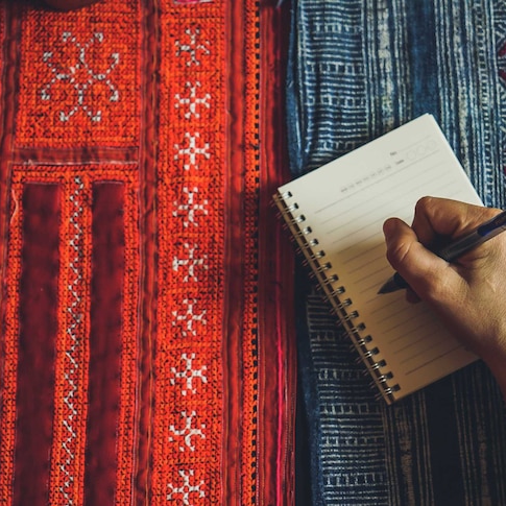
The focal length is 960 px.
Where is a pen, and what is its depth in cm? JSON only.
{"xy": [483, 234], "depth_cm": 54.2}
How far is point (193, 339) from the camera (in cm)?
62.5
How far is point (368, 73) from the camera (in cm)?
64.4
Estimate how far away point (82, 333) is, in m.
0.625
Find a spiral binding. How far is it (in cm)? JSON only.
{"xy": [335, 292], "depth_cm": 60.9}
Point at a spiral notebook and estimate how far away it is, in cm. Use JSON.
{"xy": [358, 248], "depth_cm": 61.4}
